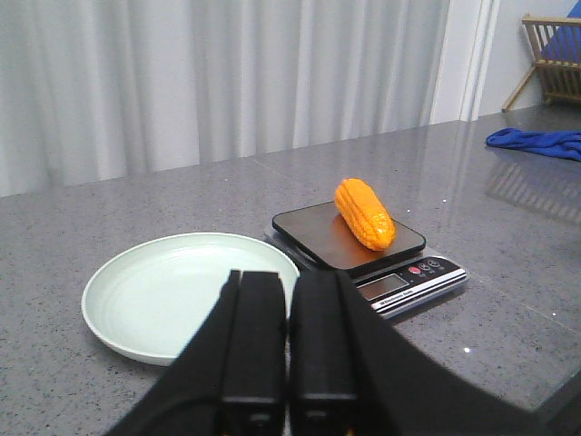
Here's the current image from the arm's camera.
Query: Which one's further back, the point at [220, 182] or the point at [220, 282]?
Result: The point at [220, 182]
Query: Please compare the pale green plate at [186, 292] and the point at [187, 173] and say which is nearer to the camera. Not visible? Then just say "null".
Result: The pale green plate at [186, 292]
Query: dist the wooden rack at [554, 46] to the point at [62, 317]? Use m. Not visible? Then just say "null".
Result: 1.392 m
